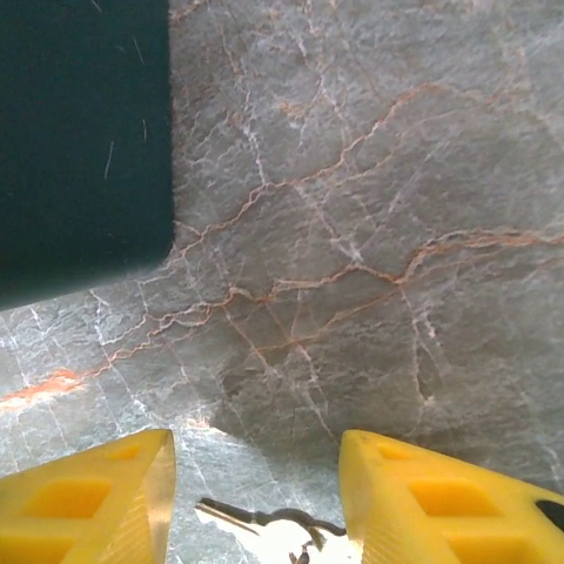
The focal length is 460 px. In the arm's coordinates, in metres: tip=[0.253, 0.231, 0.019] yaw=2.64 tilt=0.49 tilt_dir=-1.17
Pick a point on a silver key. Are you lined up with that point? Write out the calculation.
Silver key: pixel (253, 517)
Where the gripper would land: (269, 438)
Error right in the image ≈ -0.004 m
Error up in the image ≈ -0.020 m
Image right, in the arm's axes = (cos(yaw), sin(yaw)) = (cos(2.64), sin(2.64)) = (-0.877, 0.481)
Image up, in the arm's axes = (-sin(yaw), cos(yaw)) = (-0.481, -0.877)
Move = error right · image right + error up · image up = -0.004 · (-0.877, 0.481) + (-0.020) · (-0.481, -0.877) = (0.013, 0.016) m
Goal = tip + move = (0.253, 0.231) + (0.013, 0.016) = (0.266, 0.247) m
Distance to move = √(0.013² + 0.016²) = 0.021 m
Lined up (within 0.02 m)? 0.021 ≥ 0.02, so no
